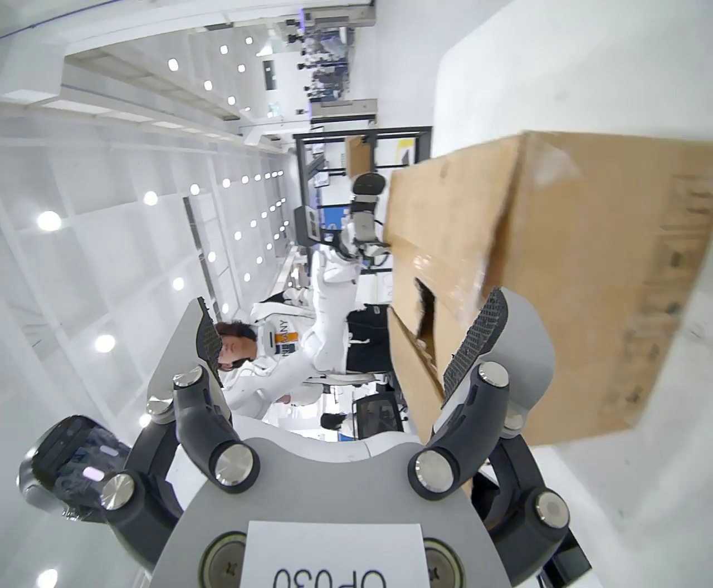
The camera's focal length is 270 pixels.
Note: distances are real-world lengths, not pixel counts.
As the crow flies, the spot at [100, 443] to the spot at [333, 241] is 24.1 in.
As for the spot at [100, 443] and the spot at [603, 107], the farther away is the spot at [100, 443].
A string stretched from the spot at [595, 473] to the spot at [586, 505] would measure 1.9 in.
